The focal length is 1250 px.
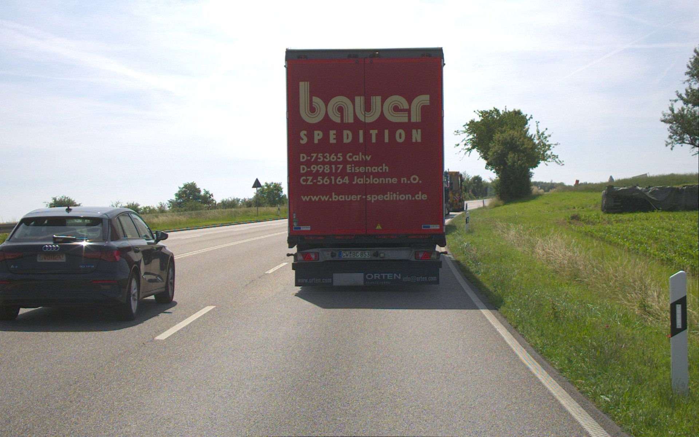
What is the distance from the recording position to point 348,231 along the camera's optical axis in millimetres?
19816

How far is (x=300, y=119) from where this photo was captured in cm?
1988

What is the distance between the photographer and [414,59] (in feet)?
64.5

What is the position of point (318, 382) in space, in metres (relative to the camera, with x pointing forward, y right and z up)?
(10.41, -0.24, -1.40)

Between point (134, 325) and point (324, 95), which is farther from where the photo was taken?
point (324, 95)

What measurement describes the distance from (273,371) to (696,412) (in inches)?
156

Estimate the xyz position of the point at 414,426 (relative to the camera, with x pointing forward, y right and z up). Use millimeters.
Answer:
(8394, 450, -1419)

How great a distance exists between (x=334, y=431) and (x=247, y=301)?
10816mm

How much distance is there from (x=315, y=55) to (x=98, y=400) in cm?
1103

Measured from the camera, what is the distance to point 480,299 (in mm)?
18929

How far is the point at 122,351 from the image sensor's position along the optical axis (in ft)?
41.0

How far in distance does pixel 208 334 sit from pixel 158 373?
322cm

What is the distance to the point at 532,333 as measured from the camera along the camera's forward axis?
14.1 m

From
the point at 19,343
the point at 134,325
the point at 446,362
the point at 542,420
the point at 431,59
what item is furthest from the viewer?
the point at 431,59

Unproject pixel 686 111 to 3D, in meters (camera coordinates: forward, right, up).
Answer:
(73.75, 20.02, 6.01)

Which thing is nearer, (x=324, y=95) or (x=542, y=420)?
(x=542, y=420)

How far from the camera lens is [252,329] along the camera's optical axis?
577 inches

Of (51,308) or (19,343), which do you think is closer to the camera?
(19,343)

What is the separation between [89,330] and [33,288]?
3.05ft

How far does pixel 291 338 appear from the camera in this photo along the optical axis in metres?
13.6

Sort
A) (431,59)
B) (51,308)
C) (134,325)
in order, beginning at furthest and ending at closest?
(431,59)
(134,325)
(51,308)

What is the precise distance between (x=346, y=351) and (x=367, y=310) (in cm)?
471

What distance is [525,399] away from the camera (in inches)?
376
